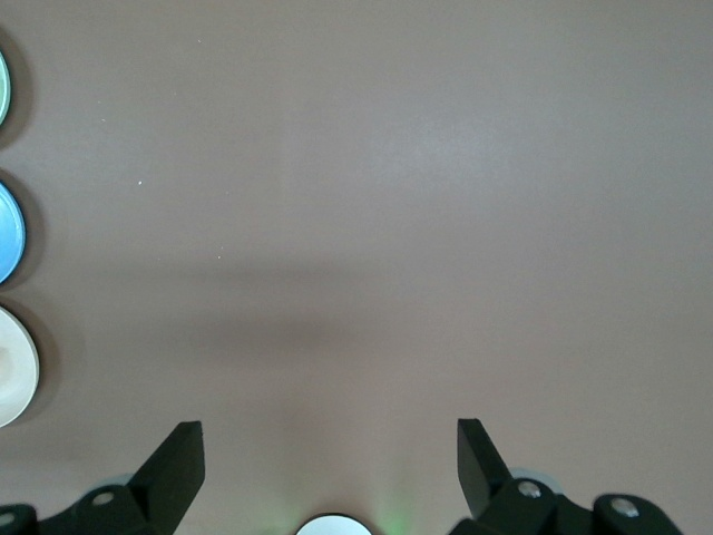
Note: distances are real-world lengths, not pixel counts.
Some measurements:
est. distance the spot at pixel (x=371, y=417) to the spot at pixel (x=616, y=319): 40.6 centimeters
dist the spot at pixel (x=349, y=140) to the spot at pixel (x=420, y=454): 50.4 centimeters
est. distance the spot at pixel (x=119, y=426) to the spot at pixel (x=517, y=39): 85.0 centimeters
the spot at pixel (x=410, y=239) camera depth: 63.9 centimeters
